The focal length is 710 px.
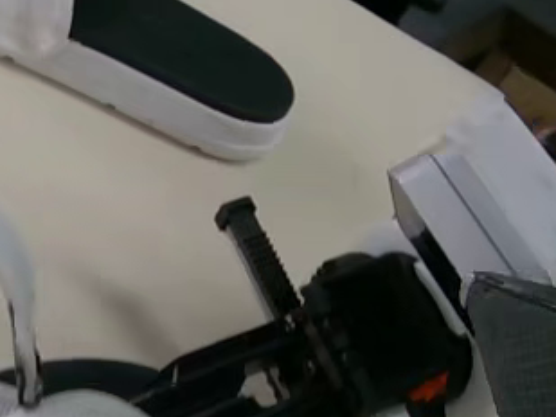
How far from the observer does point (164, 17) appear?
1.134ft

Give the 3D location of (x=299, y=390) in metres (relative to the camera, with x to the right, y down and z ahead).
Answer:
(0.006, 0.050, 0.196)

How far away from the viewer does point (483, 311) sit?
0.107 m

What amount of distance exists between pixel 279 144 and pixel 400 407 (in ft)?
0.667

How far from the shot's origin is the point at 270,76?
1.170 ft

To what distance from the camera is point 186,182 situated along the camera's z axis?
0.314 meters

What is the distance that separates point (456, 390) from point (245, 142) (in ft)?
0.556

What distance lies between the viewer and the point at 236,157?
0.338 m

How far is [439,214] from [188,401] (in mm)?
80

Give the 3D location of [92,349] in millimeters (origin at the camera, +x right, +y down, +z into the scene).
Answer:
(-61, 47, 227)

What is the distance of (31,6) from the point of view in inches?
11.33

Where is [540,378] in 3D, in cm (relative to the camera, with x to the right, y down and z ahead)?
(3.1, 2.1, 9.0)

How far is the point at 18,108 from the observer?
0.290m

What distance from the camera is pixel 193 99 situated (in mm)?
316

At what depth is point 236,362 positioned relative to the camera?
19.2cm

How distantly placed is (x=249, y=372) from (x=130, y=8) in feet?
0.684
